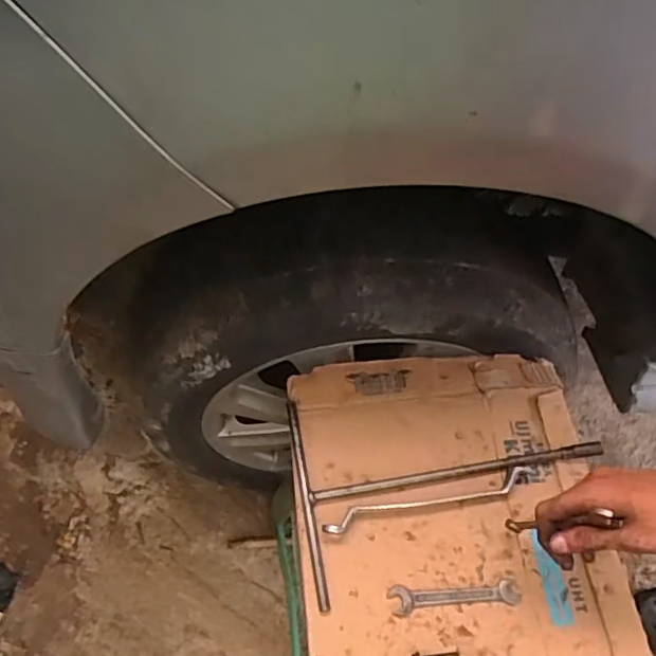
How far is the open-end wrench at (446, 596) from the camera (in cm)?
54.4
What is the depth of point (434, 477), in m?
0.577
